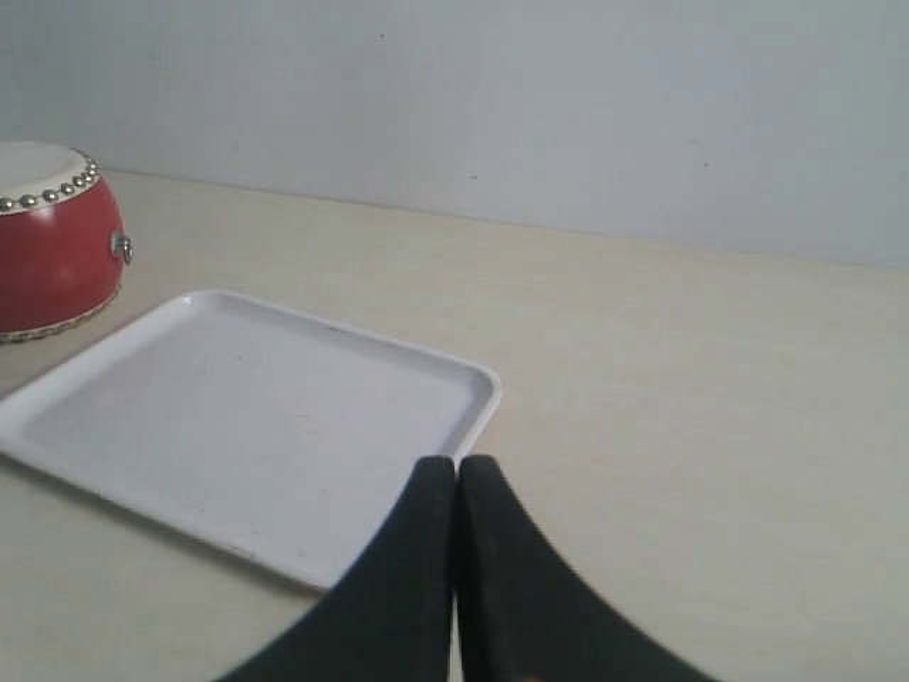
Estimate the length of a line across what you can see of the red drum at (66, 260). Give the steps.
Actual span ≈ 12.7 cm
Edge pixels: (66, 148), (66, 328)
Span in pixels = 328 - 148 = 180 px
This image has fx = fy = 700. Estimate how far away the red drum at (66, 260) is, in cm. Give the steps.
Depth = focal length · actual span / span in pixels = 700 · 12.7 / 180 = 49.4 cm
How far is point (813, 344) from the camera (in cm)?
52.2
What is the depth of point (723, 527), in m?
0.361
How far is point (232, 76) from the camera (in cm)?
68.8
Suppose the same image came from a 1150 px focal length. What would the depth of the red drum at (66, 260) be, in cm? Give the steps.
Depth = focal length · actual span / span in pixels = 1150 · 12.7 / 180 = 81.1 cm
